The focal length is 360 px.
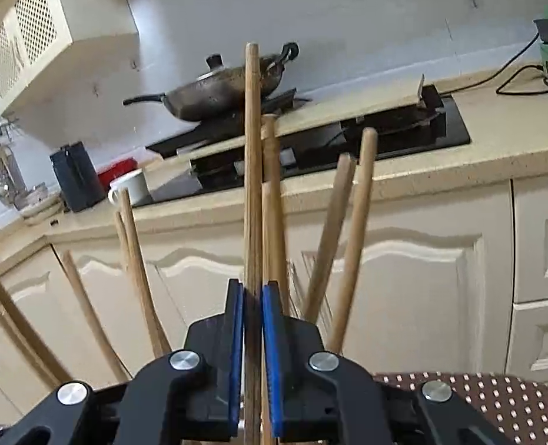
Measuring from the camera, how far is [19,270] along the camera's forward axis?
886 millimetres

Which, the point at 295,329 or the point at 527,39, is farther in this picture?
the point at 527,39

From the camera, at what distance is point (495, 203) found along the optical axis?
43.1 cm

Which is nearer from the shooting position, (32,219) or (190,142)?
(190,142)

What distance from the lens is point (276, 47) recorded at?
1.001 metres

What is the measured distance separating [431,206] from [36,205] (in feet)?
4.593

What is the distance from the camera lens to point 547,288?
447mm

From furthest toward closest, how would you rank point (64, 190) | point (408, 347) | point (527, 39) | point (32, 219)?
point (32, 219) → point (64, 190) → point (527, 39) → point (408, 347)

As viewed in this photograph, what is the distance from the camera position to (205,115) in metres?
0.804

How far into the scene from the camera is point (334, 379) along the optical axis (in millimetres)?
76

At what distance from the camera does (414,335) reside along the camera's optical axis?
591 mm

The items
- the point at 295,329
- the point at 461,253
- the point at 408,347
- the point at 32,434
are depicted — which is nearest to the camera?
the point at 32,434

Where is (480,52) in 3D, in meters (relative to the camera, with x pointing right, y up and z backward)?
(0.557, 0.439, -0.774)

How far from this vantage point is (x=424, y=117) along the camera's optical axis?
2.182 ft

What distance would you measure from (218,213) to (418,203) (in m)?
0.333

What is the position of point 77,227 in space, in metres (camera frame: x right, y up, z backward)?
(-0.538, -0.020, -0.895)

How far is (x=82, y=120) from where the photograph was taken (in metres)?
1.492

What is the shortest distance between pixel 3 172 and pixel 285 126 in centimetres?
137.2

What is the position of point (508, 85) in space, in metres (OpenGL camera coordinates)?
(0.583, 0.321, -0.708)

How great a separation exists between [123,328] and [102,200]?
0.431 metres

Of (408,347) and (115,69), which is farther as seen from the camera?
(115,69)

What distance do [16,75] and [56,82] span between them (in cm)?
19.1

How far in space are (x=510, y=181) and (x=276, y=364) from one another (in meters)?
0.461
